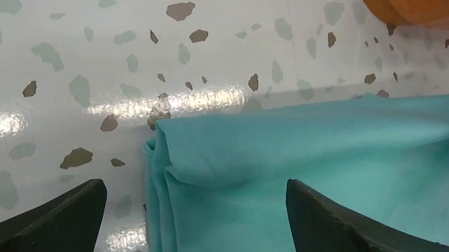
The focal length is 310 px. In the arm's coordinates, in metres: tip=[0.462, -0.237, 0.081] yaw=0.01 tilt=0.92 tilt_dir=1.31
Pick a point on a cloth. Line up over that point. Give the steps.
Cloth: pixel (375, 153)
Spot straight below the gripper: (186, 182)
Error right in the picture ≈ 0.139 m
Error up in the picture ≈ 0.014 m
Picture right, in the arm's axes = (cos(yaw), sin(yaw)) = (cos(0.01), sin(0.01)) = (1.000, 0.010)
Picture up, in the arm's axes = (-sin(yaw), cos(yaw)) = (-0.010, 1.000)
Move = error right × picture right + error up × picture up = 0.139 × (1.000, 0.010) + 0.014 × (-0.010, 1.000) = (0.139, 0.015) m
Goal = tip + move = (0.462, -0.237) + (0.139, 0.015) = (0.601, -0.222) m
Distance to move = √(0.139² + 0.015²) = 0.140 m
Lined up before moving (within 0.02 m)? 0.140 ≥ 0.02, so no
